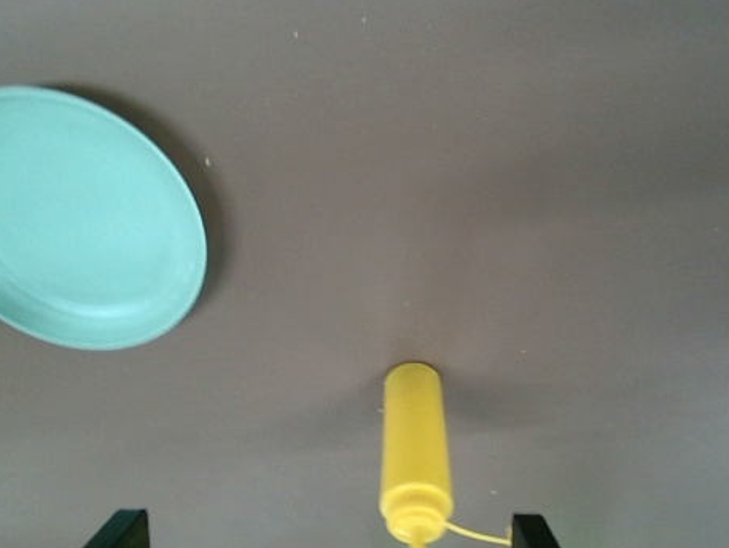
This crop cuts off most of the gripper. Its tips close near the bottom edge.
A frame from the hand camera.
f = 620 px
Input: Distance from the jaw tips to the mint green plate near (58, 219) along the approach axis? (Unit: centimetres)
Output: 29.7 centimetres more.
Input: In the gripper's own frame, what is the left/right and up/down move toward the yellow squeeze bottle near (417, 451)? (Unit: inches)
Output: Go 1.6 inches to the right and 2.9 inches down.
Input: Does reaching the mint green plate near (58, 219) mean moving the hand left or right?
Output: It's left for the mint green plate near (58, 219).
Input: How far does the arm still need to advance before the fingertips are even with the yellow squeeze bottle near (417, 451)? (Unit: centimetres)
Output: About 25.8 centimetres, forward only.
